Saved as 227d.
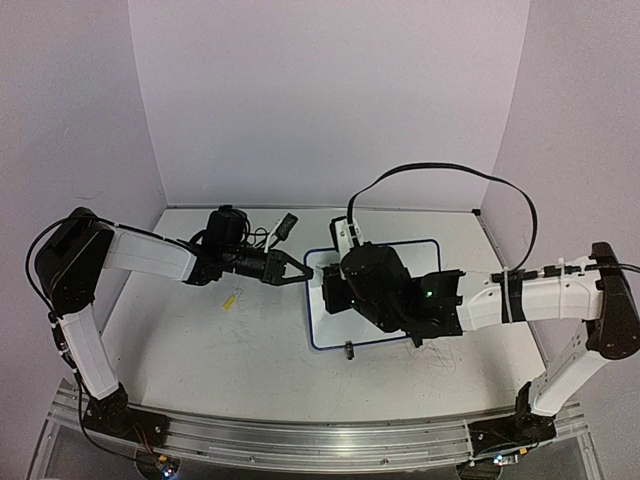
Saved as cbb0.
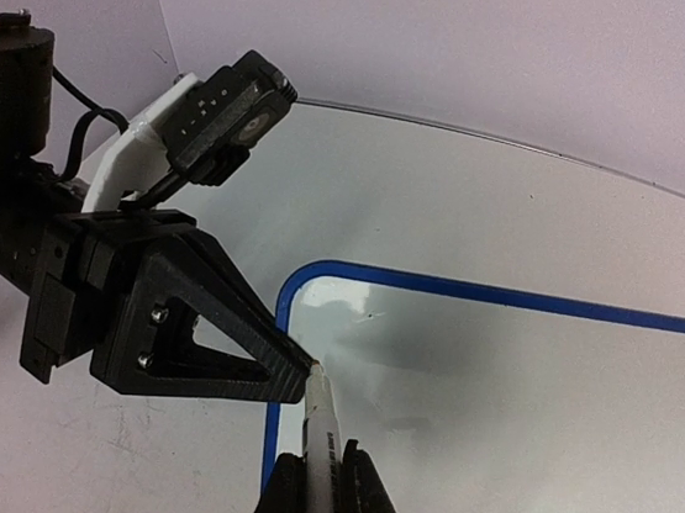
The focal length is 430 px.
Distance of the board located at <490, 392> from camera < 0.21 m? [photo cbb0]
no

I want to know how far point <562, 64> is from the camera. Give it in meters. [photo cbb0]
0.467 m

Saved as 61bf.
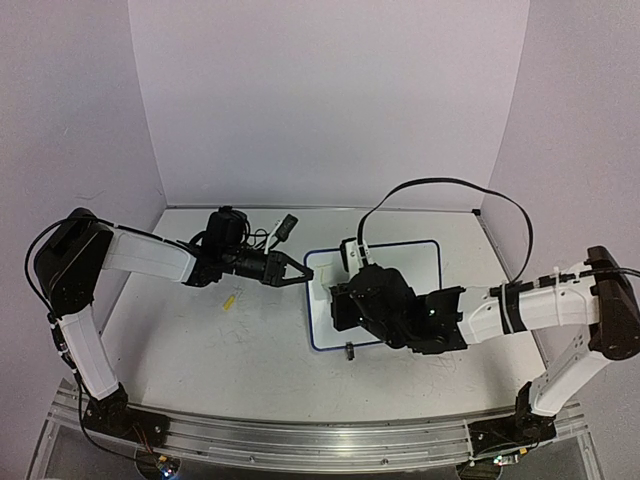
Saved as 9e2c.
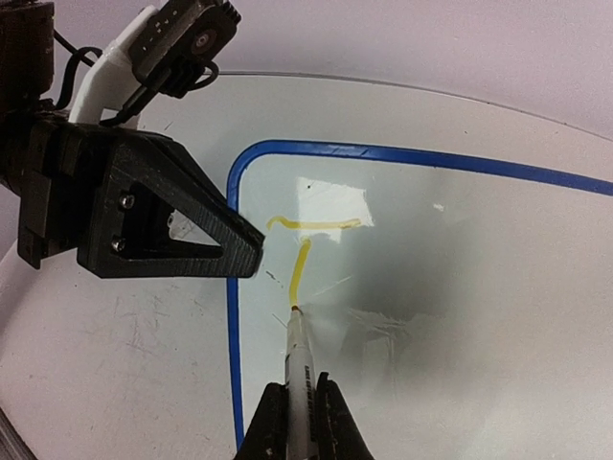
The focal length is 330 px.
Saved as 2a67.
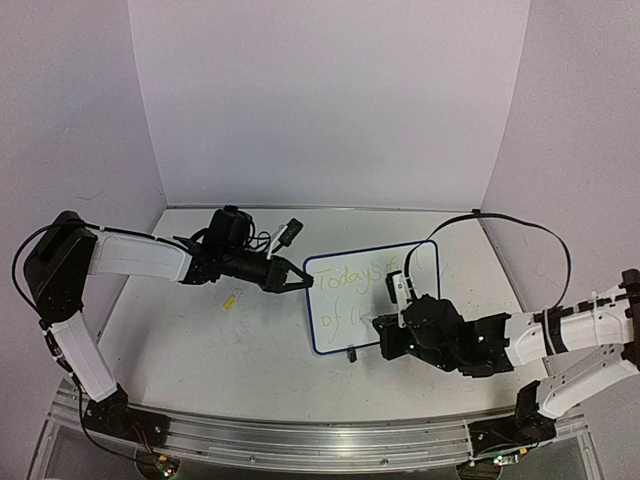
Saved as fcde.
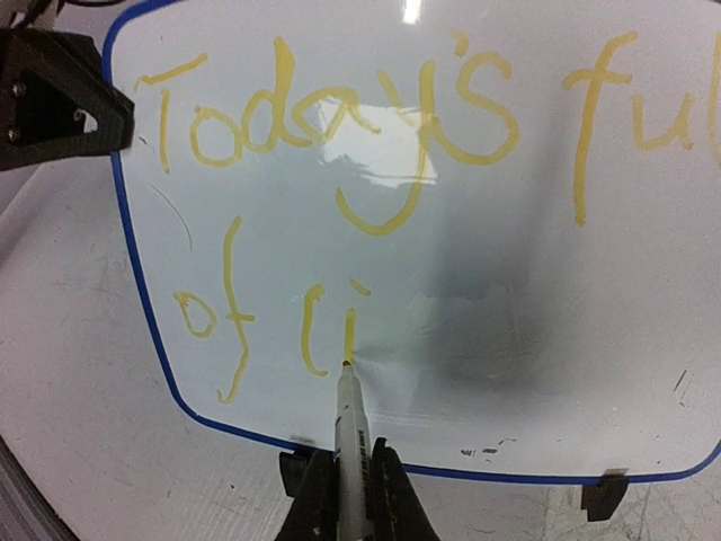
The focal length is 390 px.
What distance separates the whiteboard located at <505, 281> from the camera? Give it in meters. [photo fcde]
0.121 m

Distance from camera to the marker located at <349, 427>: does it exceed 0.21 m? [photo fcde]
no

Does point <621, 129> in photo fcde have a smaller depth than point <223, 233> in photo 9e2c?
yes

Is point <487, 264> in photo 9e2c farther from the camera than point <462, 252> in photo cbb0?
no

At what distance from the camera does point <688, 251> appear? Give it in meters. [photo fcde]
0.097 m

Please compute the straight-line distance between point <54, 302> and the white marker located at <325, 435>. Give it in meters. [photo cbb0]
0.102 m

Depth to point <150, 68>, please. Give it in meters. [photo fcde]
0.123 m

